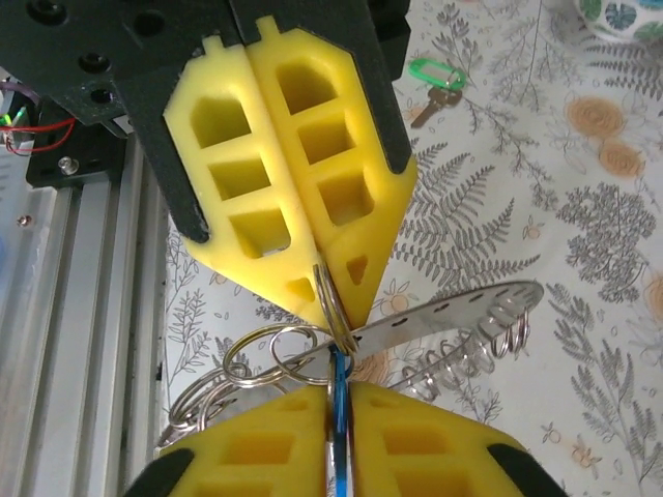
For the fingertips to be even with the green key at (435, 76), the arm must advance 28.8 cm.
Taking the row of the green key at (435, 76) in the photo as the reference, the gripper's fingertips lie below it.
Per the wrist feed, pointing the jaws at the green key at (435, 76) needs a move up.
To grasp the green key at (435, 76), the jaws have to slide right.
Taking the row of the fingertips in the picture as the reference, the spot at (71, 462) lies below it.
